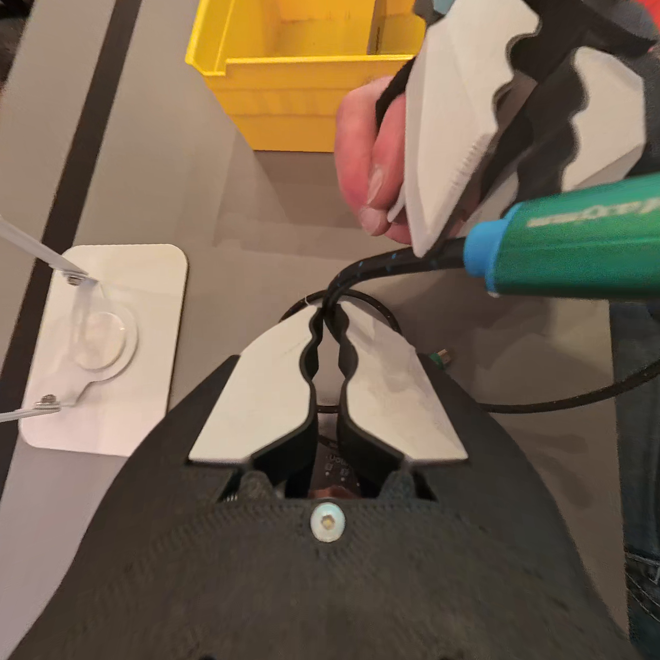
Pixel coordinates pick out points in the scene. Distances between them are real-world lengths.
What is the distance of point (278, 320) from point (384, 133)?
0.206 meters

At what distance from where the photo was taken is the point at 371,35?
0.273 m

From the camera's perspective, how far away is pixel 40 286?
333 mm

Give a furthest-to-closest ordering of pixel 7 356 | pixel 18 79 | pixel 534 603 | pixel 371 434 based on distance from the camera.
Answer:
pixel 18 79 > pixel 7 356 > pixel 371 434 > pixel 534 603

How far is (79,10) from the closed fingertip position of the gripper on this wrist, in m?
0.652

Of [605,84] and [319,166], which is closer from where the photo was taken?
[605,84]

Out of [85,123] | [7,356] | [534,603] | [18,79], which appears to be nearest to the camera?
[534,603]

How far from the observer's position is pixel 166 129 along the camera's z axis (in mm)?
349

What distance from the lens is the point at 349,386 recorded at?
0.082 meters

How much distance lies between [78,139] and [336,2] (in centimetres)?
36.6

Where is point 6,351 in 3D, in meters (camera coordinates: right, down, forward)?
(-0.376, 0.025, 0.322)

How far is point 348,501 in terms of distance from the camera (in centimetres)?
5.2

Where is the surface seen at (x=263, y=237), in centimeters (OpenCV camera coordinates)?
(-7.3, -10.2, 30.5)

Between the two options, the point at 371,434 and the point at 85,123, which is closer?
the point at 371,434

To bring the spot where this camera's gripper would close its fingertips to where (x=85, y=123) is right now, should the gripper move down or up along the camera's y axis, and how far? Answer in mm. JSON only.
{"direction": "up", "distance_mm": 264}

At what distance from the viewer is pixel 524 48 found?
103mm

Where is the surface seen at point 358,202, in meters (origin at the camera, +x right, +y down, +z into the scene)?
(0.013, -0.058, 0.126)

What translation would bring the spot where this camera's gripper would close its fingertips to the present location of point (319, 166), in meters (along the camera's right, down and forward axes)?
(-0.012, -0.173, 0.168)

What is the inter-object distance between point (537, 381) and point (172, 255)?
15.30 inches

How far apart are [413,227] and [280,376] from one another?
56 mm

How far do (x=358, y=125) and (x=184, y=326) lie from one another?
25.9 centimetres

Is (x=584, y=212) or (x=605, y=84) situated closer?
(x=584, y=212)

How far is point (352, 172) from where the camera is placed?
12.3 cm

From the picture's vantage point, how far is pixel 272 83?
0.235 metres

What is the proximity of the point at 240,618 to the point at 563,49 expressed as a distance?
18.2 centimetres

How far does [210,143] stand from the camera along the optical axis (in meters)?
0.336

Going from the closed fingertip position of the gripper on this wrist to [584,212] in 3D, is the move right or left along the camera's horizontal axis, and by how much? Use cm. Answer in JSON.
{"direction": "right", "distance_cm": 4.0}
